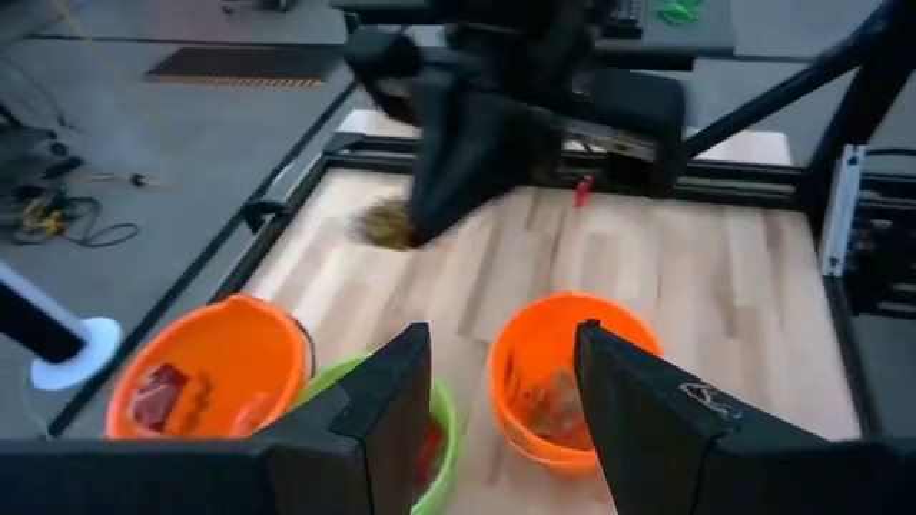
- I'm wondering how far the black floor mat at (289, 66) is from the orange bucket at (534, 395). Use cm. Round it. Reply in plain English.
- Going straight from the orange bucket at (534, 395) to the black floor mat at (289, 66) covers 329 cm.
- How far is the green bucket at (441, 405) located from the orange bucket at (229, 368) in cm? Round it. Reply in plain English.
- distance from the green bucket at (441, 405) to the orange bucket at (229, 368) is roughly 24 cm
